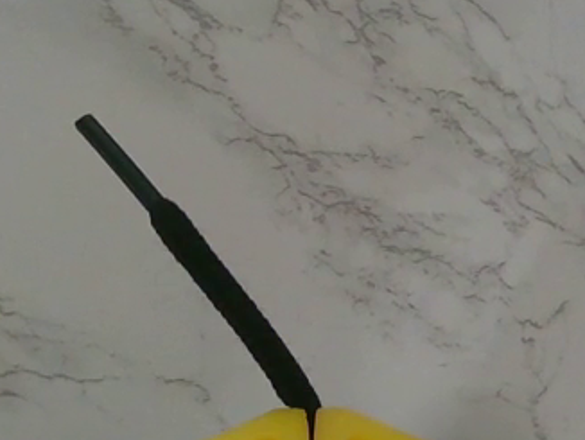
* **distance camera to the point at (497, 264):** 269 mm
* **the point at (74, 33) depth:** 195 mm
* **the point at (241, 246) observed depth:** 219 mm
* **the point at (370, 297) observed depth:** 242 mm
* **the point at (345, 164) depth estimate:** 237 mm
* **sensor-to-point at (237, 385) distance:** 218 mm
